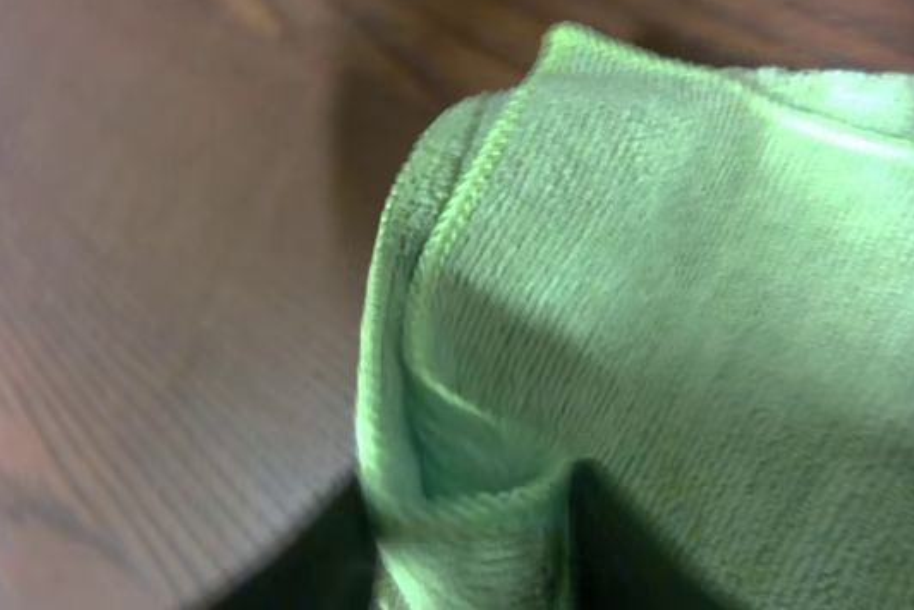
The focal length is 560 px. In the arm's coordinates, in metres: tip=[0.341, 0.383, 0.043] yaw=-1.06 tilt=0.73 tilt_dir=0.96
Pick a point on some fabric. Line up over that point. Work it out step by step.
Fabric: at (700, 289)
Going straight down, the gripper lands at: (548, 477)
Gap right in the picture: about 0.039 m
Gap up in the picture: about 0.040 m
Picture right, in the arm's axes = (cos(yaw), sin(yaw)) = (cos(-1.06), sin(-1.06)) = (0.489, -0.872)
Picture up, in the arm's axes = (-sin(yaw), cos(yaw)) = (0.872, 0.489)
Move = gap right * picture right + gap up * picture up = 0.039 * (0.489, -0.872) + 0.040 * (0.872, 0.489) = (0.054, -0.014) m
Target = tip + move = (0.341, 0.383) + (0.054, -0.014) = (0.395, 0.369) m
Distance to move = sqrt(0.054^2 + (-0.014)^2) = 0.056 m
Lined up before the move (within 0.02 m)? 0.056 >= 0.02, so no
